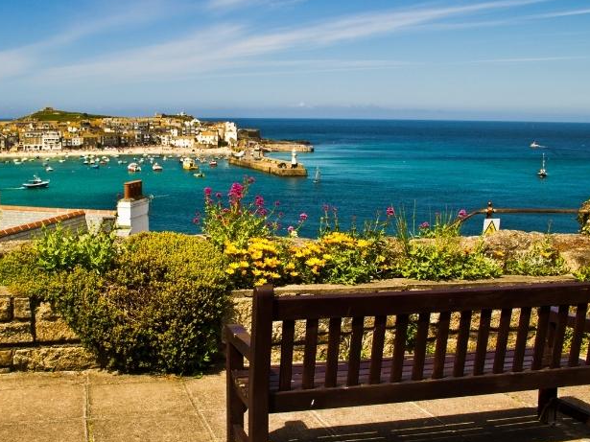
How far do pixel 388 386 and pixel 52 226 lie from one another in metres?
11.5

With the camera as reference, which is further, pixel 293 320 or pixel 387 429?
pixel 387 429

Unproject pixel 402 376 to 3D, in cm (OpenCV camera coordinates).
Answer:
(58, 85, 352)

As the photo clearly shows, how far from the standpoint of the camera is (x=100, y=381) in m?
4.73

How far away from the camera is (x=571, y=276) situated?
20.0ft

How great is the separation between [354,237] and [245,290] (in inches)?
55.2

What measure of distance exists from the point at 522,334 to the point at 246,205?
12.6 feet

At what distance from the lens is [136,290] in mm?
4823

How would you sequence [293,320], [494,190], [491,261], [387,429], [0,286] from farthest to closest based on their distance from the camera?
[494,190]
[491,261]
[0,286]
[387,429]
[293,320]

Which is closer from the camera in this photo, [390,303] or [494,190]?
[390,303]

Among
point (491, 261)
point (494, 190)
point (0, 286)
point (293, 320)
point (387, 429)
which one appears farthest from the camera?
point (494, 190)

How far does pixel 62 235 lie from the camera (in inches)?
207

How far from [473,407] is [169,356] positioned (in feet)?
7.31

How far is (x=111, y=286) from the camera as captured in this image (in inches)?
189

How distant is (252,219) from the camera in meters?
6.17

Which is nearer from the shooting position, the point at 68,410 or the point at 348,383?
the point at 348,383

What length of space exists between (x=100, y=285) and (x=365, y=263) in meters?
2.30

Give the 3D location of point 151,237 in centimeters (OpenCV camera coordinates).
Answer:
(-129, 15, 576)

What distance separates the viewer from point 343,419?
4245 mm

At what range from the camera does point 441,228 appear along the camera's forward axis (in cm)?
675

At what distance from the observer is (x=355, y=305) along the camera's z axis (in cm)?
320

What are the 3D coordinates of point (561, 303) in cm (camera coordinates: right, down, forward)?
(147, 46, 359)

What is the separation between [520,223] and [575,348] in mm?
49813
